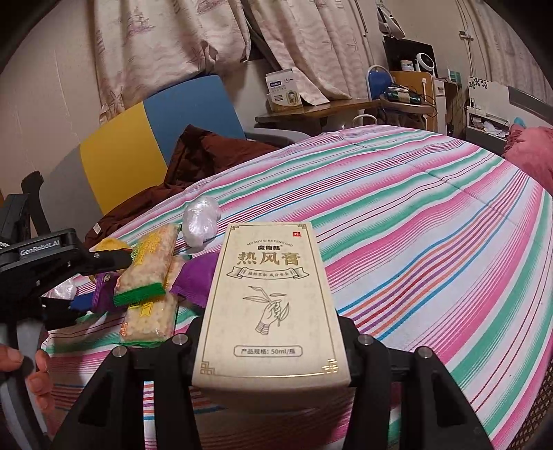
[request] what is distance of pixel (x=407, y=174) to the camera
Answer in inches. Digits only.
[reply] 9.1
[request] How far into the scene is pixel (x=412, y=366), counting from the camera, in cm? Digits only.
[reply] 5.7
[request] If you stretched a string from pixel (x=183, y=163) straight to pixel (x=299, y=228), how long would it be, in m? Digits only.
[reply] 0.708
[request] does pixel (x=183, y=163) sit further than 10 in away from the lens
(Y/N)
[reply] Y.
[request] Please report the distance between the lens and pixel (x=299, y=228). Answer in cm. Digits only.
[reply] 12.1
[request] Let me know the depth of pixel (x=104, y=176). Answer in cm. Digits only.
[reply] 68.6
